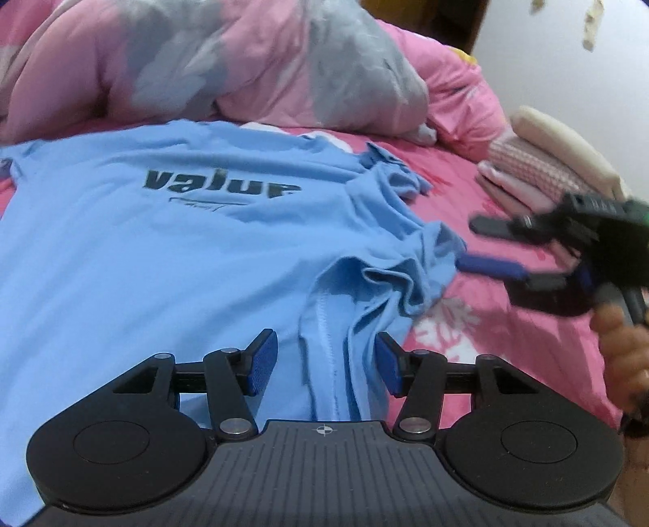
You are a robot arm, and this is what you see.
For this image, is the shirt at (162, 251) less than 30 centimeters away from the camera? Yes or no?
yes
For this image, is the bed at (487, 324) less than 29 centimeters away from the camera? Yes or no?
yes
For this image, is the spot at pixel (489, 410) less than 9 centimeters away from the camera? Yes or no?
yes
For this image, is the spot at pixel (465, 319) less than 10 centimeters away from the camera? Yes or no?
no
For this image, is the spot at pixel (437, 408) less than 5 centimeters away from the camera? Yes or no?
no
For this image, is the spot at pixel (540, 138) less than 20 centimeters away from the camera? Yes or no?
no
